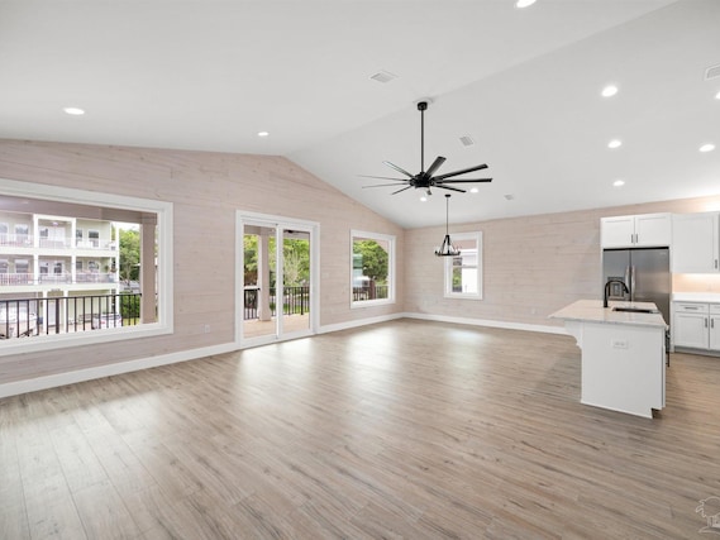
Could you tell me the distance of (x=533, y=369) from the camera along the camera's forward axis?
4426 mm

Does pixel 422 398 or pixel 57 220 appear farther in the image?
pixel 57 220

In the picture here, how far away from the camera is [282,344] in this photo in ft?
19.7

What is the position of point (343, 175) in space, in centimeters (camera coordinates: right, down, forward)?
(-33, -192, 671)

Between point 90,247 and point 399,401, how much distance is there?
14.4ft

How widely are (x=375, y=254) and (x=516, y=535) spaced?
739cm

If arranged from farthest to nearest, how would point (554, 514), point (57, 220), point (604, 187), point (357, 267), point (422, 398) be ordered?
point (357, 267)
point (604, 187)
point (57, 220)
point (422, 398)
point (554, 514)

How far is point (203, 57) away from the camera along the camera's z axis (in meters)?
2.43

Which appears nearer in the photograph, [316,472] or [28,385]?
[316,472]

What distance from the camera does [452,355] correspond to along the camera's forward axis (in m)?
5.16

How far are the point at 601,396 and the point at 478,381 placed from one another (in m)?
1.21

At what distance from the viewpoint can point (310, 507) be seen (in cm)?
187

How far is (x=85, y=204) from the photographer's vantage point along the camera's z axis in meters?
4.19

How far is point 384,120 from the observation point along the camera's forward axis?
15.6ft

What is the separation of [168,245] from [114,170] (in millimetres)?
1150

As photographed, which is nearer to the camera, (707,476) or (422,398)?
(707,476)

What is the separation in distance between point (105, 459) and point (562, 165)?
649 centimetres

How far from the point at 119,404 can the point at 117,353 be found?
127 centimetres

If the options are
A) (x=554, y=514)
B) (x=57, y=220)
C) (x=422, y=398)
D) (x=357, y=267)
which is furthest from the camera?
(x=357, y=267)

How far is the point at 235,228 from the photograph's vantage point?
5580 millimetres

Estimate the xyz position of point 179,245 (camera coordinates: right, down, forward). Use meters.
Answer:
(-2.69, -0.36, 4.94)

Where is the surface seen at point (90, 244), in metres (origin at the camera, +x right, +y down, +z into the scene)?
(-3.55, -0.33, 4.39)

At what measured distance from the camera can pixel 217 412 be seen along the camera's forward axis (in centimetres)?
313
